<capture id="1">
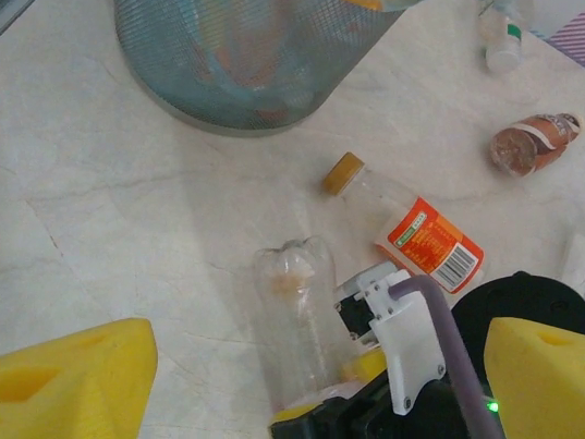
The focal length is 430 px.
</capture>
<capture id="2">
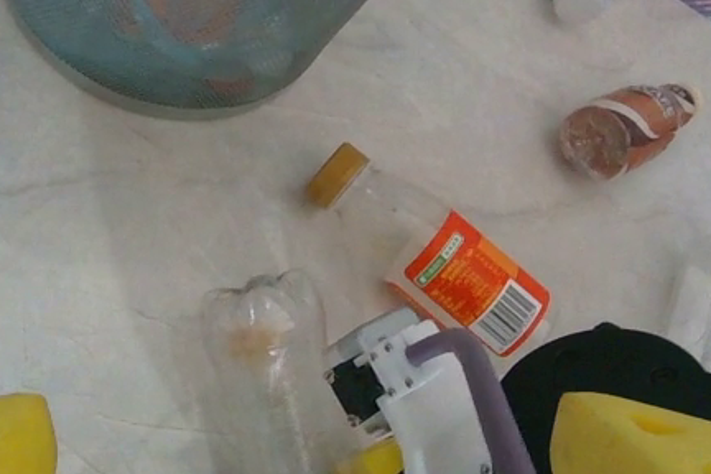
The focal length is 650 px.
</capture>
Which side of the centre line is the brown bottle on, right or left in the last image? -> Right.
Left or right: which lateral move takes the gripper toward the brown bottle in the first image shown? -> Right.
